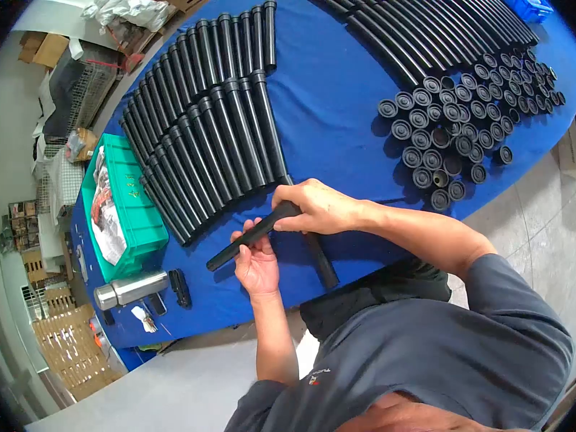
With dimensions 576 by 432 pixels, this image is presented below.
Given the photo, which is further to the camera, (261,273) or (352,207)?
(261,273)

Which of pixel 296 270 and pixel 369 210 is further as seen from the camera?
pixel 296 270

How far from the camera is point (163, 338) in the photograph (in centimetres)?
64.9

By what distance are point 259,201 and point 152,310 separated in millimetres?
582

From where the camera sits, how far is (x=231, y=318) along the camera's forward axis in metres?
0.52

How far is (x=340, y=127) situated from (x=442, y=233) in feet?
0.83

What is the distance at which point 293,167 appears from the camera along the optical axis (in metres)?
0.41

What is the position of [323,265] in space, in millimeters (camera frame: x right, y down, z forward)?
(65, 90, 391)

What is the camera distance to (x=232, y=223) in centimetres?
46.9

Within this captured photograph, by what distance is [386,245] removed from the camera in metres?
0.35

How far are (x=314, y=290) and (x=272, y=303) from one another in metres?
0.09

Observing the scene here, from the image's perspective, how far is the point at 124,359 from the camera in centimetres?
89.1

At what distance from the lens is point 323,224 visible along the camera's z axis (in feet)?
1.02

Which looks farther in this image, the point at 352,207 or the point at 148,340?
the point at 148,340

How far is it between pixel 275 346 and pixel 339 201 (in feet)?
1.01

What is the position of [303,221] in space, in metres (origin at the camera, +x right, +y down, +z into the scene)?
(0.022, 0.008, 0.319)

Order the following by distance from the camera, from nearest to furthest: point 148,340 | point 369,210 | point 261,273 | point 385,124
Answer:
point 369,210, point 385,124, point 261,273, point 148,340

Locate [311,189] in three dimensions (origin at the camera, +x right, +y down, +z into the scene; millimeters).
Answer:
(32, -37, 305)

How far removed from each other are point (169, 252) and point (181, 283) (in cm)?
9.4

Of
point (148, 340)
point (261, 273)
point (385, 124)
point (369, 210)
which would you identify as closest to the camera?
point (369, 210)

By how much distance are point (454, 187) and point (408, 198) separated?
0.09m

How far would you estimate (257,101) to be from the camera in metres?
0.41

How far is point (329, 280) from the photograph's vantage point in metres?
0.39
